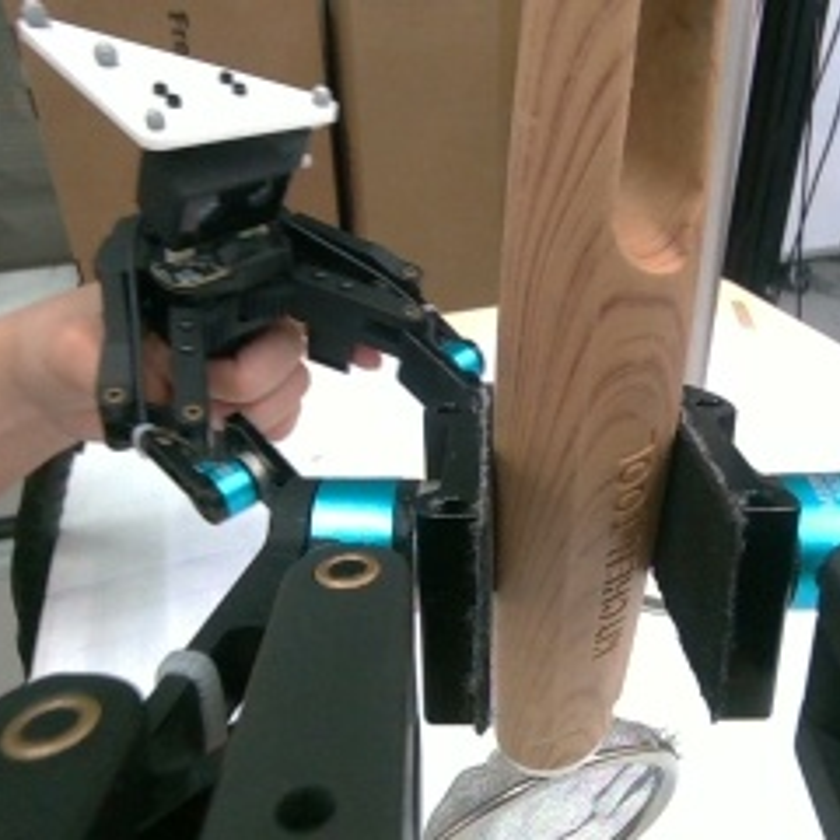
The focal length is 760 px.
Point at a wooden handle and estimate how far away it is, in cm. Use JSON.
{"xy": [621, 61], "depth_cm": 7.1}
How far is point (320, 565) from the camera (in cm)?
7.0
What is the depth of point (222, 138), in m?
0.241
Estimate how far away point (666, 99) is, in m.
0.079
